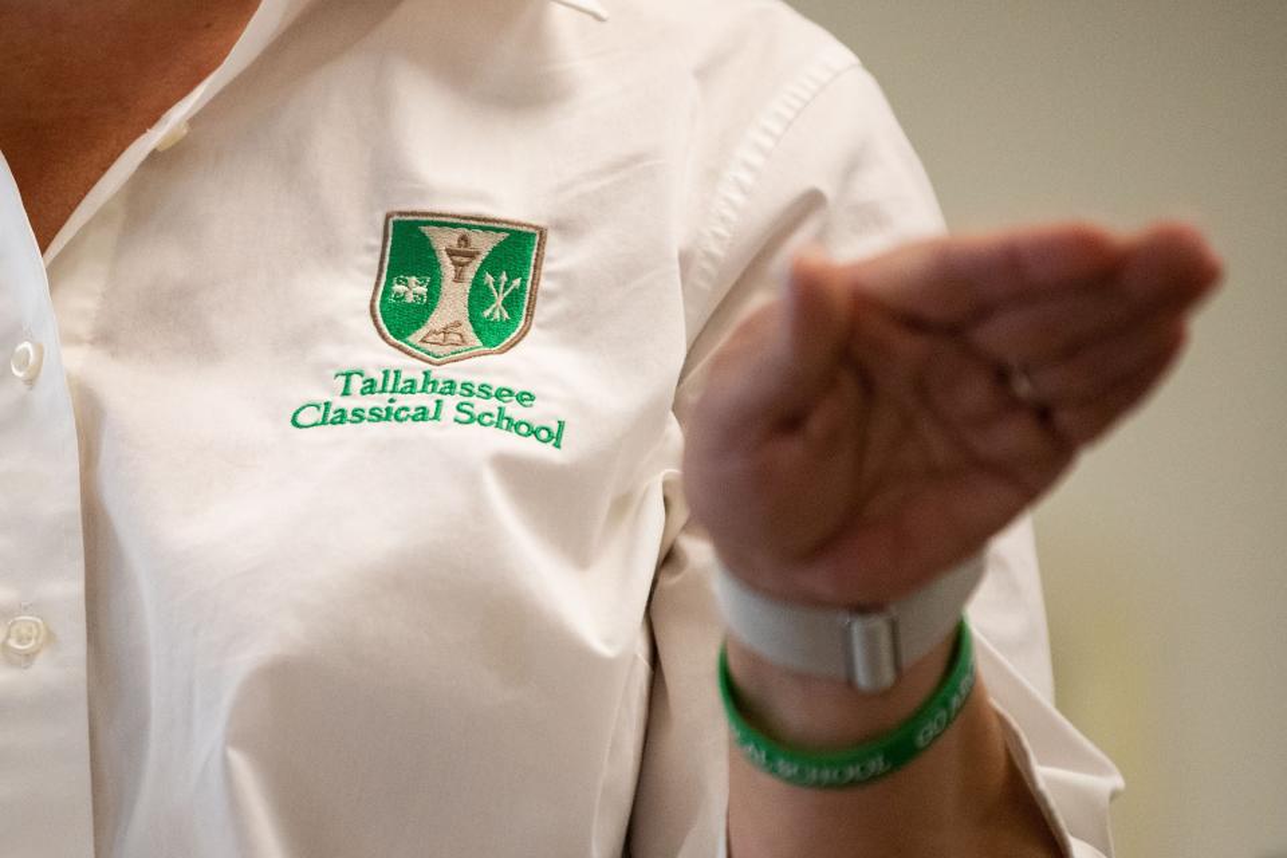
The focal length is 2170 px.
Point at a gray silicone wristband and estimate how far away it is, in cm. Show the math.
Pixel: (846, 629)
Edges: (733, 634), (959, 621)
Span in the image = sqrt((959 - 733)^2 + (634 - 621)^2) = 226 px
Physical span ≈ 5.6 cm
Depth = focal length * physical span / span in the image = 2170 * 5.6 / 226 = 53.8 cm
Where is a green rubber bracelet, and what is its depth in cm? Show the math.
Pixel: (868, 751)
Edges: (747, 759), (964, 705)
Span in the image = sqrt((964 - 747)^2 + (759 - 705)^2) = 224 px
Physical span ≈ 5.9 cm
Depth = focal length * physical span / span in the image = 2170 * 5.9 / 224 = 57.2 cm
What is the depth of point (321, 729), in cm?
67.2
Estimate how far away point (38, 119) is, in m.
0.783
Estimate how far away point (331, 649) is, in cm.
66.8
